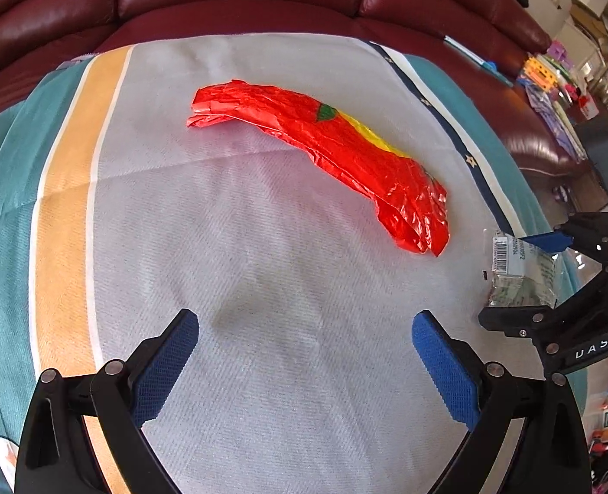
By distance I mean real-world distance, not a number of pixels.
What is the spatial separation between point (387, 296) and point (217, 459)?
5.09 inches

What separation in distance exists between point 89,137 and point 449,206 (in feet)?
0.96

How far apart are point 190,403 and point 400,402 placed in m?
0.11

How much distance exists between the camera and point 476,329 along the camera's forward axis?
0.498 ft

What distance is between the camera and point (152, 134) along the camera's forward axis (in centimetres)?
15.6

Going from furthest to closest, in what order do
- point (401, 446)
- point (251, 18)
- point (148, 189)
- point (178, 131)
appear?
point (251, 18) → point (178, 131) → point (148, 189) → point (401, 446)

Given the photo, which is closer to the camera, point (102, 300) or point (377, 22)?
point (102, 300)

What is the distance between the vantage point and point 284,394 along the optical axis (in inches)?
4.56

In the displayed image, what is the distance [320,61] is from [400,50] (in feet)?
1.52

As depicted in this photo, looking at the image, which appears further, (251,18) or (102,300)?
(251,18)

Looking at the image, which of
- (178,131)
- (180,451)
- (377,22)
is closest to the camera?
(180,451)

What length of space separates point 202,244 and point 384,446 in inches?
5.96

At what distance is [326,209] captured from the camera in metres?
0.16

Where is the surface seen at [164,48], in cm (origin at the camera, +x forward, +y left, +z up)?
(20.3, 15.5, 21.8)

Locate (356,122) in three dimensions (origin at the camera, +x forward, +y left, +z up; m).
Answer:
(0.163, -0.035, 0.084)

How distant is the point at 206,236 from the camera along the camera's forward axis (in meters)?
0.14

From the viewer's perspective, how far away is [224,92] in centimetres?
14.3

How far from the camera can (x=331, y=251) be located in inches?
5.95

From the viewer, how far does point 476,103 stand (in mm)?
454

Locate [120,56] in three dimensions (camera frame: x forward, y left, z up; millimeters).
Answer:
(187, 207, 212)

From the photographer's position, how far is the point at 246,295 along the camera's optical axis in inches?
5.16

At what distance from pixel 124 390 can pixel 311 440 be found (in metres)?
0.09

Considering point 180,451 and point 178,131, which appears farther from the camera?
point 178,131
